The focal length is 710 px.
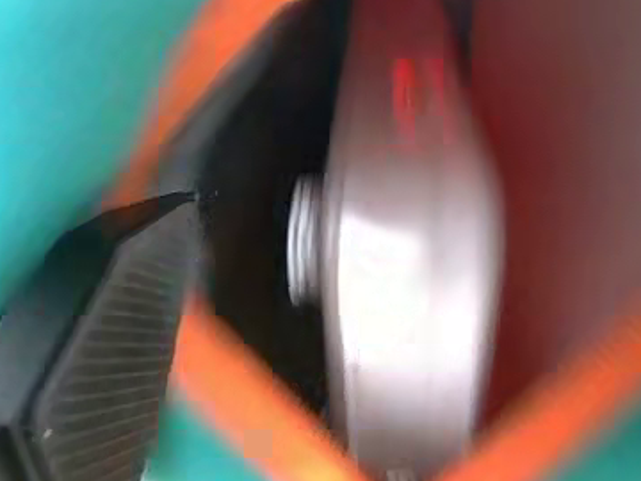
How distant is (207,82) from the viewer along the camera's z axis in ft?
0.278

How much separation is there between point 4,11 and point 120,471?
0.163ft

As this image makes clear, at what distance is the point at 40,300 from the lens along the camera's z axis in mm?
70

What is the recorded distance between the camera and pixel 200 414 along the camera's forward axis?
0.105 meters

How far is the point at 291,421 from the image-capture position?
4.37 inches

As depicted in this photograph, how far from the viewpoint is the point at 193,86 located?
0.277 ft

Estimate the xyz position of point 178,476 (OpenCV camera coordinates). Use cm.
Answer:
(-2.0, 3.4, 10.8)

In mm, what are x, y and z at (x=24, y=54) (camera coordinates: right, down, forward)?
(-32, -20, 78)

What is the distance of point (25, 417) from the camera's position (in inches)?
2.34

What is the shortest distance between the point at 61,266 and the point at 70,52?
0.079 ft

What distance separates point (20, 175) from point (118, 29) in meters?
0.020

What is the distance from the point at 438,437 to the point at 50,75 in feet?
0.257

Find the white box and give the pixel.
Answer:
(405, 262)

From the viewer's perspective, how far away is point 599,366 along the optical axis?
0.324 feet

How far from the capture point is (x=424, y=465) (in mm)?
117
